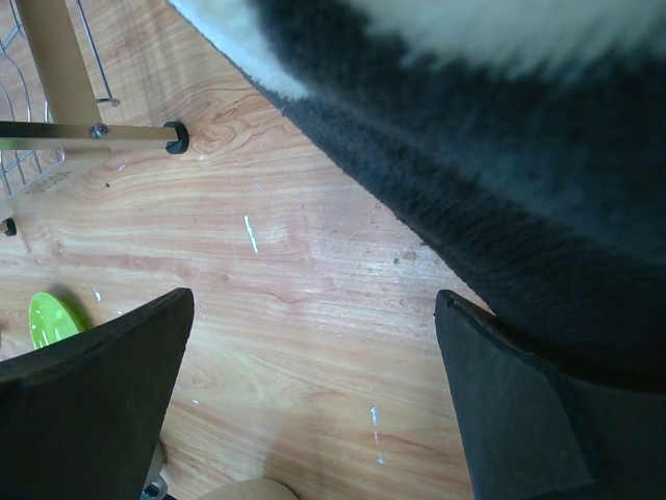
1. Does the point at (x=488, y=202) appear deeper in the image than the point at (x=244, y=385)?
A. No
B. Yes
A.
2. Can you estimate how far the point at (x=579, y=370) is from the point at (x=184, y=285)?
A. 30.9 centimeters
B. 64.2 centimeters
C. 133.0 centimeters
D. 14.9 centimeters
A.
3. If you measured from the camera, how much farther would the point at (x=88, y=48) be than the point at (x=593, y=68)?
A. 53.9 centimeters
B. 28.5 centimeters
C. 101.8 centimeters
B.
4. How far do you reckon the point at (x=593, y=68) is from the point at (x=488, y=202)?
A. 2.4 centimeters
B. 1.3 centimeters
C. 0.4 centimeters
D. 0.7 centimeters
A.
5. Could you check if the point at (x=184, y=285) is closer to the camera than 80 centimeters?
A. No
B. Yes
B.
6. For this image, is the camera closer to the point at (x=303, y=422) or not, when compared with the point at (x=579, y=370)?
A. Yes
B. No
B.
7. I'm wondering how far the point at (x=303, y=422) is from the point at (x=244, y=385).
A. 3.9 centimeters
B. 13.8 centimeters
C. 9.1 centimeters
D. 6.0 centimeters
D.
